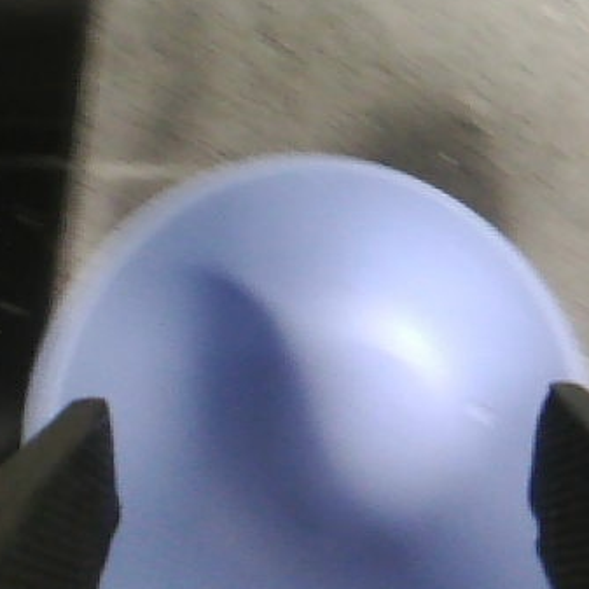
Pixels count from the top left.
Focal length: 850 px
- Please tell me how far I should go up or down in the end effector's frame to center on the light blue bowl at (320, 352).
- Down 7 cm.
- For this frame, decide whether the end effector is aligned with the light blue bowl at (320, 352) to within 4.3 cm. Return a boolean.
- False
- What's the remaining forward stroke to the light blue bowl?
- 15 cm.
